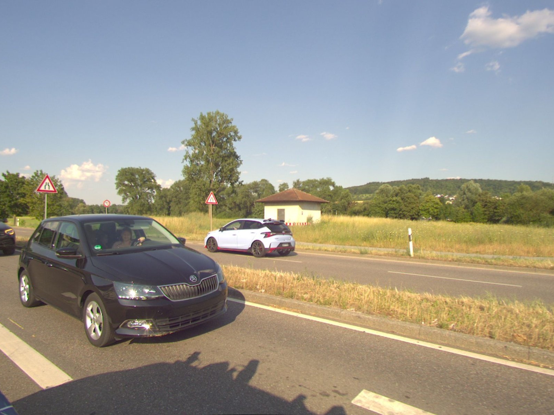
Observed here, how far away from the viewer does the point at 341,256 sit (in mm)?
14571

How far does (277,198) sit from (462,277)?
3122 cm

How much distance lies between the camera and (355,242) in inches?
924

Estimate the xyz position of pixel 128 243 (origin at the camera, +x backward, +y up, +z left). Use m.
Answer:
(-5.95, -0.63, 2.64)

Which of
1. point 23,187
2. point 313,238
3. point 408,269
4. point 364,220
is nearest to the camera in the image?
point 408,269

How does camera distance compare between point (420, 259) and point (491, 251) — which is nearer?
point (420, 259)

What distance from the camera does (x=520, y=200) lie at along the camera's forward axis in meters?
73.7

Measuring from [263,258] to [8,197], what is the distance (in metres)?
70.4

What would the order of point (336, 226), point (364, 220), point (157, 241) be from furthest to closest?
point (364, 220), point (336, 226), point (157, 241)

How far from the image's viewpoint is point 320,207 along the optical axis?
1647 inches

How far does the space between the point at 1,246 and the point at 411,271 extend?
13456 mm

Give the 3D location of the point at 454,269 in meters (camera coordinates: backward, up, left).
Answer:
(-11.13, -1.86, -5.46)

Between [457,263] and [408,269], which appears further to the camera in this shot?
[457,263]

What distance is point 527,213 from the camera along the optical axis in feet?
237

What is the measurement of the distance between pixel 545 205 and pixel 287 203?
5902cm

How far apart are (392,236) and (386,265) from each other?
11.4 metres

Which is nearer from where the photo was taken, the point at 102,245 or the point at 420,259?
the point at 102,245

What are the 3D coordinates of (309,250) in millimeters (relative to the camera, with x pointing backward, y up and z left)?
(-12091, -1467, -1100)

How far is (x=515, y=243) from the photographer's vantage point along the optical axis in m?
18.1

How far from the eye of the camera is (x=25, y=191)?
54494mm

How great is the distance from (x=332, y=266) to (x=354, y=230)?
754 inches

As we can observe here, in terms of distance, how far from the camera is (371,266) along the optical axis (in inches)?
443

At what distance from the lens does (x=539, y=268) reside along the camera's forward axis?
10913 millimetres
